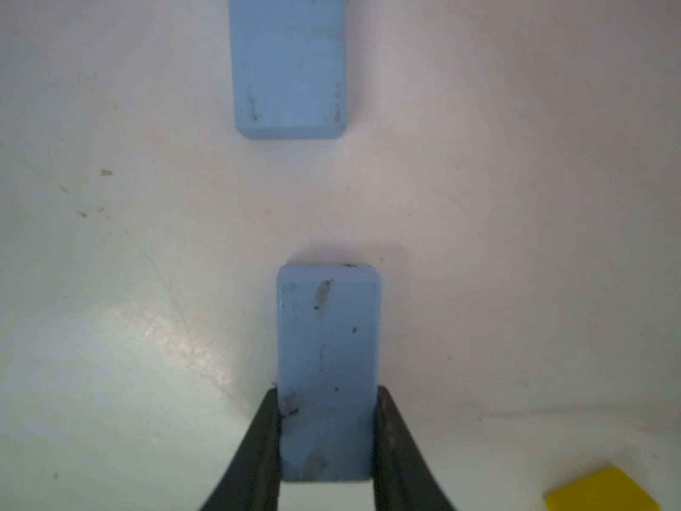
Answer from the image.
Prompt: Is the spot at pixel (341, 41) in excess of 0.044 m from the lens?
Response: Yes.

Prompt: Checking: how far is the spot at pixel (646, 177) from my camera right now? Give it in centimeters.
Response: 10.2 cm.

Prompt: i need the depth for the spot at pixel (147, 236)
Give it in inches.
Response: 3.3 in.

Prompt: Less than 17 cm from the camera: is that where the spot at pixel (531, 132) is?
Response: Yes.

